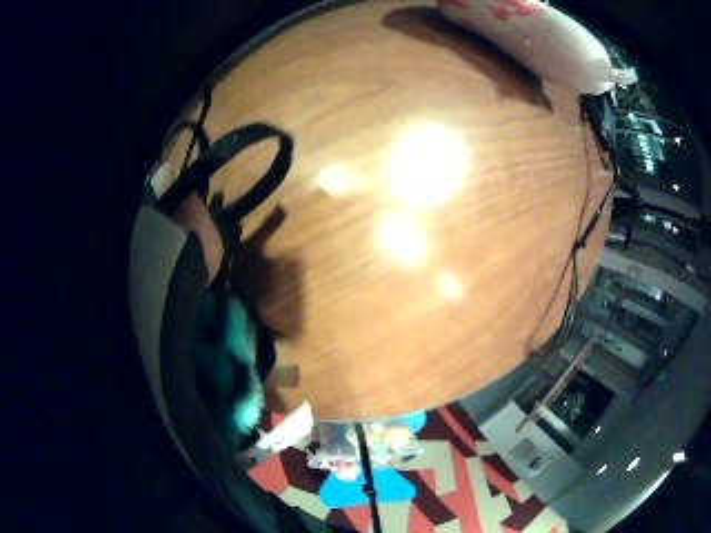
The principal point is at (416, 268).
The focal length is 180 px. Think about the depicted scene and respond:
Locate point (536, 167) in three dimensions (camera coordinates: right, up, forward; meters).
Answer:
(0.093, 0.079, 0.107)

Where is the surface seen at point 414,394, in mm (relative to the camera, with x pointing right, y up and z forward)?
(-2, -98, 120)

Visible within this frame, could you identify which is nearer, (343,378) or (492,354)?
(343,378)

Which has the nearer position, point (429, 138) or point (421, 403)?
point (429, 138)

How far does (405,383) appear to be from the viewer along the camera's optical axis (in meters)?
0.113

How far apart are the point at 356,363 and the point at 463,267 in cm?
8.6

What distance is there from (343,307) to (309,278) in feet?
0.072

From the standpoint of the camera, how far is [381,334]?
0.317ft

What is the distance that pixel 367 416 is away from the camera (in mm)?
109

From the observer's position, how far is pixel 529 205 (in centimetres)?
11.3

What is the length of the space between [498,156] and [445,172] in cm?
4.5

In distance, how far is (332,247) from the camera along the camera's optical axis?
0.253 ft

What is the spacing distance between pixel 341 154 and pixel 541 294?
0.616 feet

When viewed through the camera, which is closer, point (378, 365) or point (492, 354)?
point (378, 365)

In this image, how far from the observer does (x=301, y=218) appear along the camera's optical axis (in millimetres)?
69

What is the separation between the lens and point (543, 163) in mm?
108

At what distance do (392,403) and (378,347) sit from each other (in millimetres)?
60

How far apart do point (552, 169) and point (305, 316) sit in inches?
8.19

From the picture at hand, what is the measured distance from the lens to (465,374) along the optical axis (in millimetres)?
136

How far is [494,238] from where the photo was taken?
0.108 m

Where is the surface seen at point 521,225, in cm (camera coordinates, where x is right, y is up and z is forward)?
(7.4, 3.1, 11.4)
